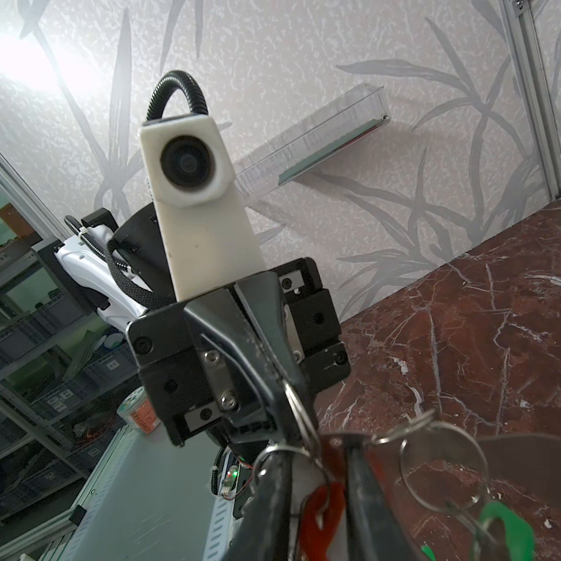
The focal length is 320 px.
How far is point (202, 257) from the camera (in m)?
0.16
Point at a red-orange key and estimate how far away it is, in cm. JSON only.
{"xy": [320, 516], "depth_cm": 8.6}
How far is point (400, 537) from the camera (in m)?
0.06
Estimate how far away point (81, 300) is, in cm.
38.8
